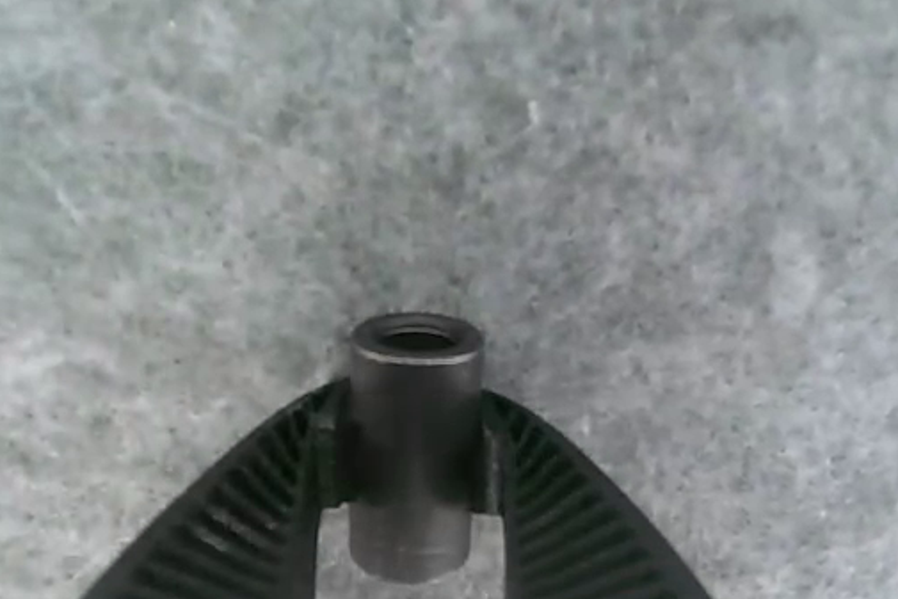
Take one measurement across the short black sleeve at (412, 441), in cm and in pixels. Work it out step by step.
Real size ≈ 3.8 cm
Edges: (412, 313), (412, 582)
Size in the image = 582 − 313 = 269 px
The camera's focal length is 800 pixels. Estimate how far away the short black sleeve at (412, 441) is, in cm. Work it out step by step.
Depth = focal length × real size ÷ size in the image = 800 × 3.8 ÷ 269 = 11.3 cm
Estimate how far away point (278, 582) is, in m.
0.09
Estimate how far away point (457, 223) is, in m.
0.12
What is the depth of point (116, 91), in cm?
11.3
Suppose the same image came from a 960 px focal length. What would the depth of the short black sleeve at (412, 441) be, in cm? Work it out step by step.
Depth = focal length × real size ÷ size in the image = 960 × 3.8 ÷ 269 = 13.6 cm
